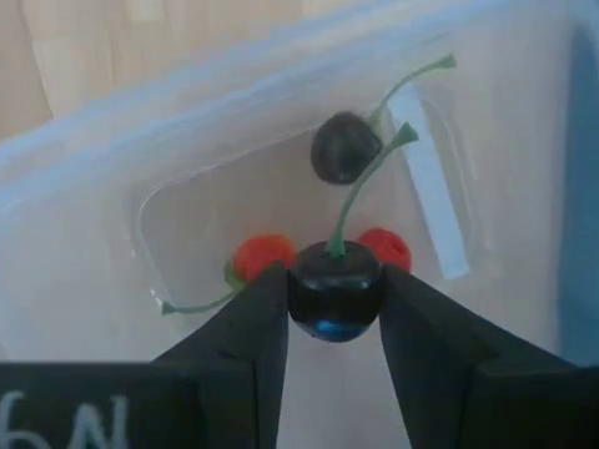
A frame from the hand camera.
Please tell me the depth of the dark cherry @ (333, 289) as seen from the camera. No need to be exact. Reply in plain English.
0.10 m, roughly.
Estimate depth: the point at (484, 168). No need to be exact. Reply in plain English.
Somewhere near 0.16 m.
Which of these is closer to the viewer: the point at (82, 20) or the point at (459, 192)? Reply in plain English.
It looks like the point at (82, 20) is nearer.
What's the camera's distance to the point at (544, 127)? No need to be exact. Reply in plain English.
Roughly 0.16 m.
How far from the camera would you say the point at (540, 298) is? No need to be exact. Reply in plain English.
Approximately 0.18 m.
